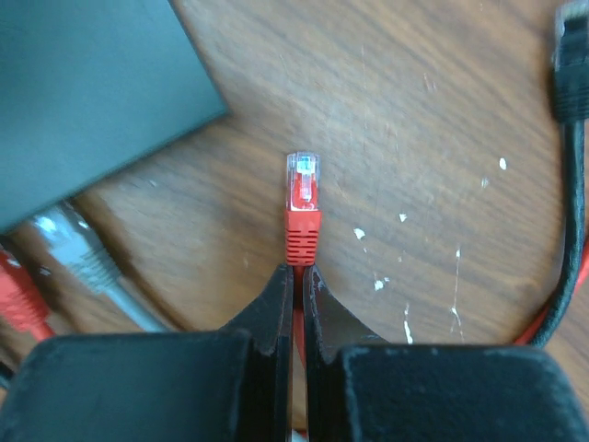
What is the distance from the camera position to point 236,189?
142mm

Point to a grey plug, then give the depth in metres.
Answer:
(78, 250), 0.124 metres

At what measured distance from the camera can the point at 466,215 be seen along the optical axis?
0.16 metres

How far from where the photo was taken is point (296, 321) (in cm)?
13.7

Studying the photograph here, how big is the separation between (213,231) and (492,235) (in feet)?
0.40

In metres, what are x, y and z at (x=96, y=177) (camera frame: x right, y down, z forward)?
(-0.064, -0.015, 0.111)

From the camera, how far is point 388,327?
0.543 feet

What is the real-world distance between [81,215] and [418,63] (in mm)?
141

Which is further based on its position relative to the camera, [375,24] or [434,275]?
[434,275]

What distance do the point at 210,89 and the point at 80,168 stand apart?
46 millimetres

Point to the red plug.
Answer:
(302, 197)

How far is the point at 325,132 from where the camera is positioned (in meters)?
0.14

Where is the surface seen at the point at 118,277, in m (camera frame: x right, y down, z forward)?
(-0.071, 0.020, 0.138)

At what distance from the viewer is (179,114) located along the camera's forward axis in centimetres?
10.9

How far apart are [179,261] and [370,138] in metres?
0.09

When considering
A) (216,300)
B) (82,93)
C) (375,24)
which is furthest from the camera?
(216,300)

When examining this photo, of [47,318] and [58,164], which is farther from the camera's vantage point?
[47,318]

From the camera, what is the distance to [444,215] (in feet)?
0.51

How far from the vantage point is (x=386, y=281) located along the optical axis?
0.523ft

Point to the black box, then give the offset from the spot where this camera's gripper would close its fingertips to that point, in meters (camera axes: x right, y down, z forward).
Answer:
[87, 87], offset (-0.061, -0.059, -0.045)
